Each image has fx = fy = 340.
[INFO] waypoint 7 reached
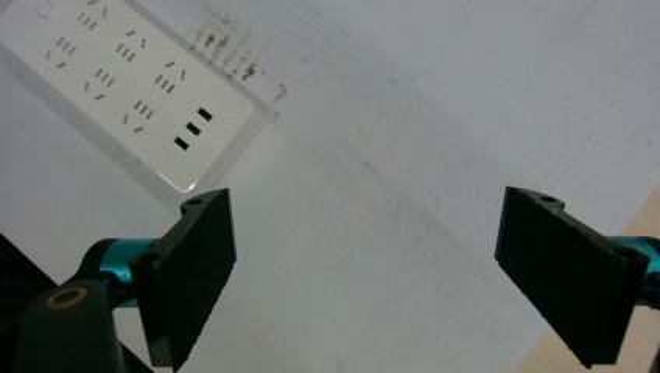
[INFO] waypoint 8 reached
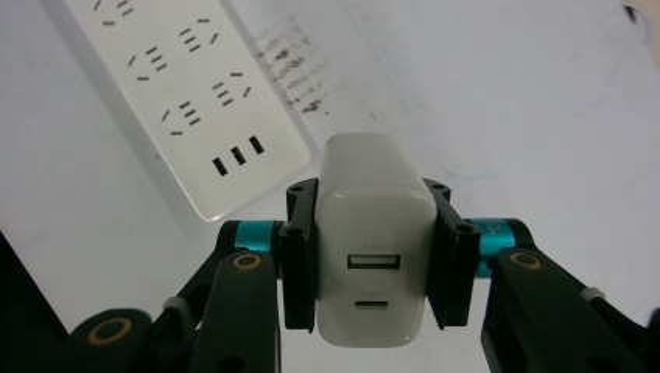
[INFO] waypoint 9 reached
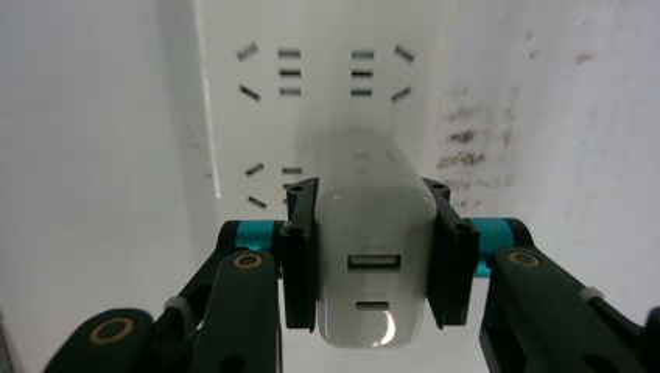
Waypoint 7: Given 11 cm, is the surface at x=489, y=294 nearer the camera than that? No.
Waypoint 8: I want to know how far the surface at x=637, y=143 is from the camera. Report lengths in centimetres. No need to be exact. About 28 cm.
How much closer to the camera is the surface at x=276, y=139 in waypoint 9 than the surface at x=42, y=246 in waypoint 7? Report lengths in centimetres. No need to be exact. 16 cm.
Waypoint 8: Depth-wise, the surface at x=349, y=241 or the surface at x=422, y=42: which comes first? The surface at x=349, y=241.
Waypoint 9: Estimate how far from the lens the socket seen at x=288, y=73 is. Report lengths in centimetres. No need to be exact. About 12 cm.
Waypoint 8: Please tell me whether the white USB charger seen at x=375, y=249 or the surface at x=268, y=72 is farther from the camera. The surface at x=268, y=72.
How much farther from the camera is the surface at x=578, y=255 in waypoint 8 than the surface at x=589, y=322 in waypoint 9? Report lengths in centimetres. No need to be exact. 22 cm.
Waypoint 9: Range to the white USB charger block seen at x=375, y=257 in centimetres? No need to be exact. About 8 cm.
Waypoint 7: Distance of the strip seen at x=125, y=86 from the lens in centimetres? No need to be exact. About 26 cm.
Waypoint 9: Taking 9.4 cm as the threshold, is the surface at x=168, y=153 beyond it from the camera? Yes.
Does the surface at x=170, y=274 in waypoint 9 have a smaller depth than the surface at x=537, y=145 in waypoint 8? Yes.
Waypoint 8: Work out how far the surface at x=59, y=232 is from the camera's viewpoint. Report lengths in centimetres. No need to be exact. About 24 cm.
